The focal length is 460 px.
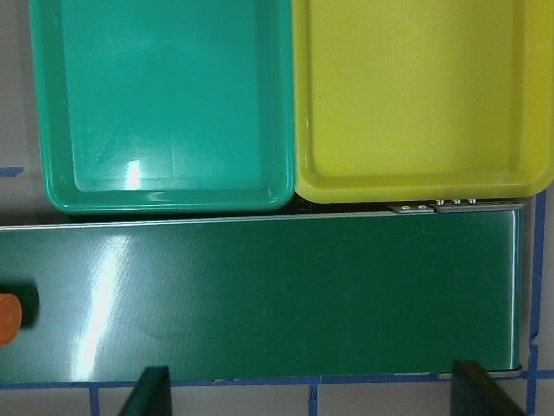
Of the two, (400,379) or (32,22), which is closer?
(32,22)

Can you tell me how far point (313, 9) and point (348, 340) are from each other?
32.2cm

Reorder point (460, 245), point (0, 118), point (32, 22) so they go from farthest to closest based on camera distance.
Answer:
point (0, 118)
point (32, 22)
point (460, 245)

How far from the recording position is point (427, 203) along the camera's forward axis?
45.4 cm

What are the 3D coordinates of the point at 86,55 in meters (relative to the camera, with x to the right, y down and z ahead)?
(-0.193, -0.155, 0.466)

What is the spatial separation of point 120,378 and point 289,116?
0.983 feet

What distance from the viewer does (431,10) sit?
0.456m

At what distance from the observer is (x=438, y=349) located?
1.412 ft

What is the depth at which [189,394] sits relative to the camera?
510mm

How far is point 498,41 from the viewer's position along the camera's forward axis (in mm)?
458

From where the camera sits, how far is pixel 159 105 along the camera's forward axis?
0.471 metres

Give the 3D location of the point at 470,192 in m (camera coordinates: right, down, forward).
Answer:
(0.189, -0.015, 0.452)

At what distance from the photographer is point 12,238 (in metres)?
0.426

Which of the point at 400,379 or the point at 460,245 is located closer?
the point at 460,245

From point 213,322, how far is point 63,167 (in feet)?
0.726

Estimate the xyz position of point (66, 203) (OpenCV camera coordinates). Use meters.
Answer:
(-0.213, -0.005, 0.466)

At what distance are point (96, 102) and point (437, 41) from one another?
34.8 cm

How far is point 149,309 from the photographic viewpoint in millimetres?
433

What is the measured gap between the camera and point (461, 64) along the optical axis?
0.462m

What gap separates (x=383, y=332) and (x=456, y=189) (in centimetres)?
15.5

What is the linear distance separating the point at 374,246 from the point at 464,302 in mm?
98

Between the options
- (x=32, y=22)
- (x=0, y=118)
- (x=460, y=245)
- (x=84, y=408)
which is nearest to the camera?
(x=460, y=245)
